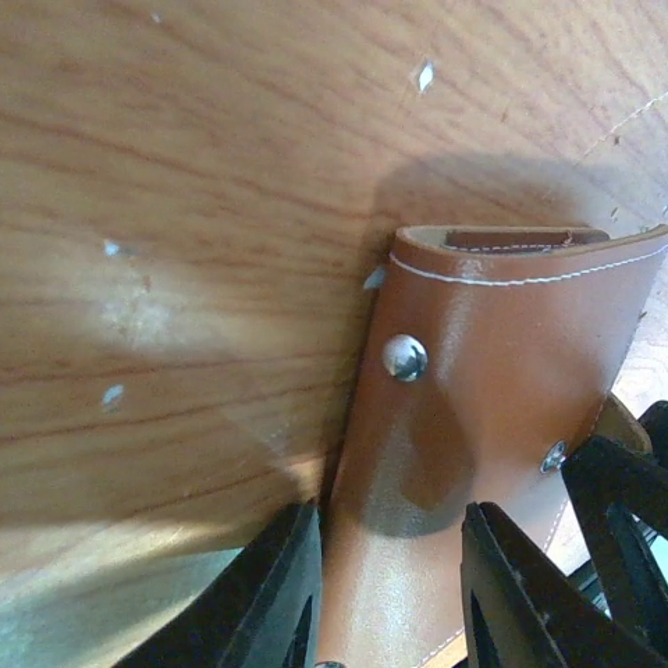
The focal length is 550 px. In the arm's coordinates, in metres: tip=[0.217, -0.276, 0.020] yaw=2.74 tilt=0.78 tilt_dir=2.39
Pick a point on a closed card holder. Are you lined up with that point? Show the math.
Closed card holder: pixel (494, 363)
Spot straight below the gripper: (387, 534)
Offset right in the picture ≈ 0.020 m
Offset up in the picture ≈ 0.029 m
Picture right, in the arm's axes = (cos(yaw), sin(yaw)) = (cos(2.74), sin(2.74)) = (-0.920, 0.391)
Picture up, in the arm's axes = (-sin(yaw), cos(yaw)) = (-0.391, -0.920)
Move = offset right · picture right + offset up · picture up = 0.020 · (-0.920, 0.391) + 0.029 · (-0.391, -0.920) = (-0.030, -0.019) m
Target = tip + move = (0.217, -0.276) + (-0.030, -0.019) = (0.187, -0.295) m
Distance to move = √((-0.030)² + (-0.019)²) = 0.036 m
Lined up (within 0.02 m)? 0.036 ≥ 0.02, so no
